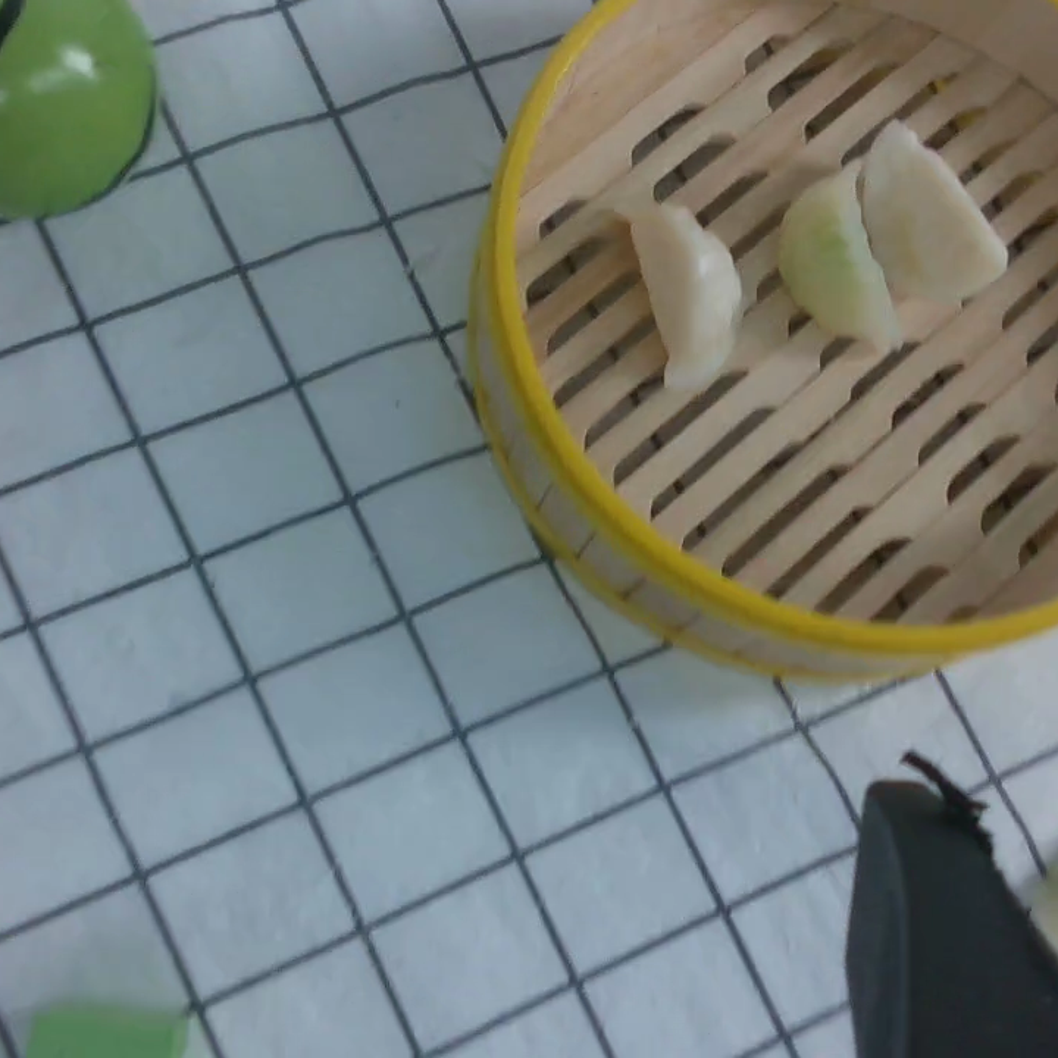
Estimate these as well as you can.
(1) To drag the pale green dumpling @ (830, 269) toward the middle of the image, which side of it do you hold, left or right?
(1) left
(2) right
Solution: 1
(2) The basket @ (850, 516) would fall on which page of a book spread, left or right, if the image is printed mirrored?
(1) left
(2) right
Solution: 1
